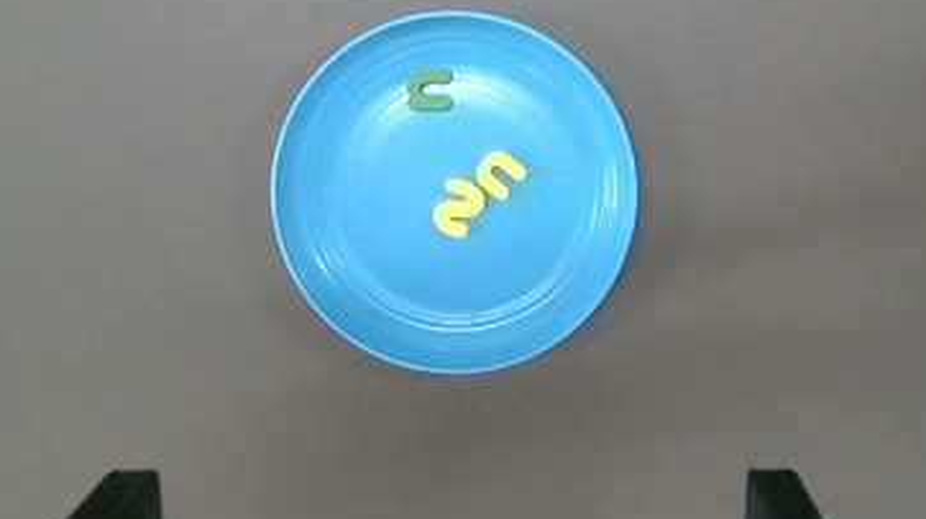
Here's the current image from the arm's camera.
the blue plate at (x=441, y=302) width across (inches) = 7.7
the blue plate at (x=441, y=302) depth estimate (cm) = 55.4
